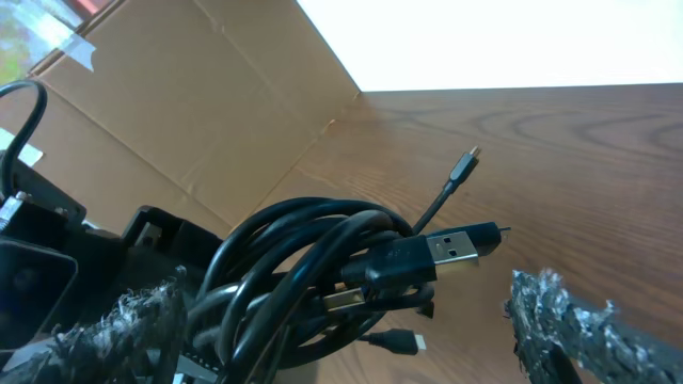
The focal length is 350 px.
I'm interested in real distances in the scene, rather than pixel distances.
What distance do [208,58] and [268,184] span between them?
390 mm

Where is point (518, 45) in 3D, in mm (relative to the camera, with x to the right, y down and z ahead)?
(328, -264, 626)

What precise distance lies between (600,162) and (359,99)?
2.476 feet

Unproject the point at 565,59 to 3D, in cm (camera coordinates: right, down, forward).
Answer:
(38.7, -22.4, 58.6)

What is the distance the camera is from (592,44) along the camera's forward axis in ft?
1.753

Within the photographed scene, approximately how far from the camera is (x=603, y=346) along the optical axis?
63mm

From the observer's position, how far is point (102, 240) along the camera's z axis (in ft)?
0.600

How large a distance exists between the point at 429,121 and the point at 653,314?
55.5 centimetres

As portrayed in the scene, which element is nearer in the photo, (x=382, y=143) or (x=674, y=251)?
(x=674, y=251)

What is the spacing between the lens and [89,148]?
2.677ft

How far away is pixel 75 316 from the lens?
17.1cm

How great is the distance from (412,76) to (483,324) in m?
0.667

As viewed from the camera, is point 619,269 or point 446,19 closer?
point 619,269

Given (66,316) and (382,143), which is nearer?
(66,316)

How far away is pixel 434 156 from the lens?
2.362 feet

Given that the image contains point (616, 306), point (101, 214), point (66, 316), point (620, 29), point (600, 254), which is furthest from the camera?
point (101, 214)

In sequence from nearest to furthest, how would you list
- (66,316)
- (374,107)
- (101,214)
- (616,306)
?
(66,316) < (616,306) < (101,214) < (374,107)

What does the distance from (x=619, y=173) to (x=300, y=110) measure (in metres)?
0.819

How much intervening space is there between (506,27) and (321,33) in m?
0.587

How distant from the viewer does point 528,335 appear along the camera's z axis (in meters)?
0.081

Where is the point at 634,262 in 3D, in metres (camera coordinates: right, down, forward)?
(0.335, 0.082, 0.388)

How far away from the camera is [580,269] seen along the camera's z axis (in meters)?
0.417

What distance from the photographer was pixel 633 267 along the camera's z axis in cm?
38.6
